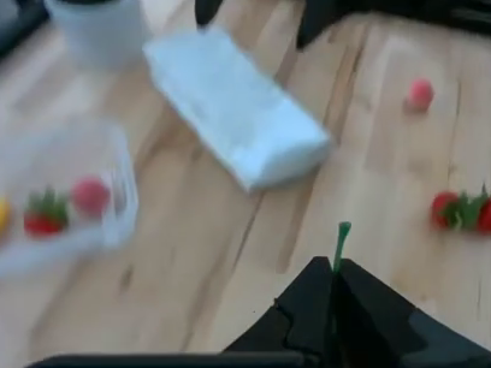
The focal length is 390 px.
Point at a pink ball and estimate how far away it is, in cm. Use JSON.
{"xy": [420, 92], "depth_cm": 44.6}
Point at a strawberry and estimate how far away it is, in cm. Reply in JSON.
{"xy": [46, 215], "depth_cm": 32.0}
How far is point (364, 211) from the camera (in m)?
0.378
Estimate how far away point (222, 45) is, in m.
0.459
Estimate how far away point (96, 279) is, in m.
0.324
